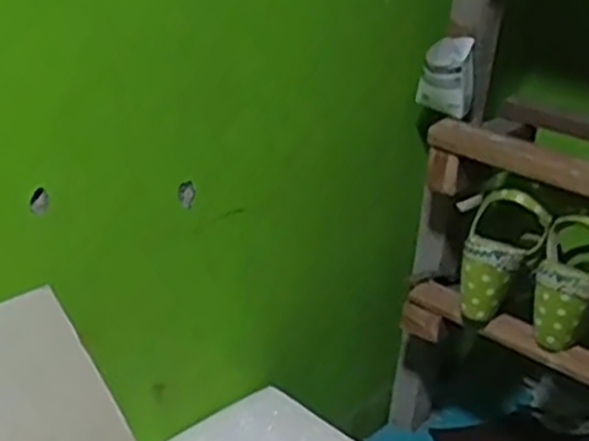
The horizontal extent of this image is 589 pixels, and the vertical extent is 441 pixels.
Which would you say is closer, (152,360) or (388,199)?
(152,360)

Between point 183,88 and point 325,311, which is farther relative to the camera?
point 325,311

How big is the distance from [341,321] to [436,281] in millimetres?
128

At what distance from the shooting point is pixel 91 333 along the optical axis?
0.751 meters

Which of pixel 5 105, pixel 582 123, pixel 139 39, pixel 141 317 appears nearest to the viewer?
pixel 5 105

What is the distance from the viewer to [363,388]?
1118mm

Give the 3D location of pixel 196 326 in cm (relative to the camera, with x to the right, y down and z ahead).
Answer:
(-9.7, 10.5, 82.1)

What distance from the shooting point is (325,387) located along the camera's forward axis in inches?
41.08

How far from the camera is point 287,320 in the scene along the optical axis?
3.178 ft

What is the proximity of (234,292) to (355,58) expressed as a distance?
0.289 m

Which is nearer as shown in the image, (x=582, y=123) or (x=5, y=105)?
(x=5, y=105)

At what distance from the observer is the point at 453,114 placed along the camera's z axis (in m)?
0.938

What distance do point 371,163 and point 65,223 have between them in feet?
1.370

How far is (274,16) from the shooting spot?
79.3 centimetres

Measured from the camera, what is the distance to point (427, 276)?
1.016 metres

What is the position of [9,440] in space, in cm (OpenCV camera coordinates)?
(-20.6, 15.9, 59.2)

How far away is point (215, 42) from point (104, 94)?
12.3cm

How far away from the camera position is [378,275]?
1077 mm

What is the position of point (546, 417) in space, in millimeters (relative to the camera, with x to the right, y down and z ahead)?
(361, 282, 1199)

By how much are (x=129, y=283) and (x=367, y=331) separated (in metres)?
0.432

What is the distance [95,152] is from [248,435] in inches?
13.46

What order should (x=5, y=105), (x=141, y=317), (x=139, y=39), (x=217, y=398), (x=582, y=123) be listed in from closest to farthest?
(x=5, y=105), (x=139, y=39), (x=141, y=317), (x=217, y=398), (x=582, y=123)

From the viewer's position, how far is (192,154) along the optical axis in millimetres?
753
